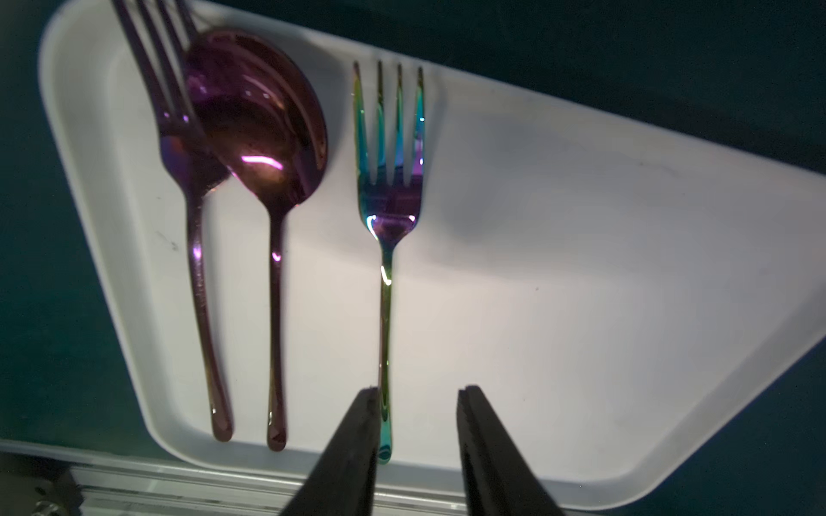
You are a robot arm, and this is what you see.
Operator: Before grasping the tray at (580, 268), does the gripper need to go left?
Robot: No
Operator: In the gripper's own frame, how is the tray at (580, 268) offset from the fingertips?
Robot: 2.7 inches right, then 0.9 inches up, then 2.0 inches forward
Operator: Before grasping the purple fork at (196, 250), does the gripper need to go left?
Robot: Yes
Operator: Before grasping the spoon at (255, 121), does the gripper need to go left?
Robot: Yes
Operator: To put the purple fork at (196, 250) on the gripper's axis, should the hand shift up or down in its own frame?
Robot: Up
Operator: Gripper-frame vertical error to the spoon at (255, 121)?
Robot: 3.2 inches up
